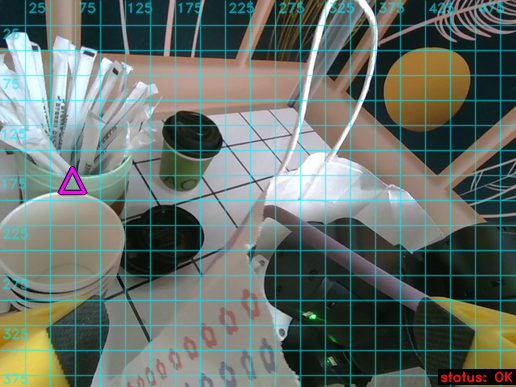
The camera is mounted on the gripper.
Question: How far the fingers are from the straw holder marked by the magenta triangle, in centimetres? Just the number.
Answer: 26.2

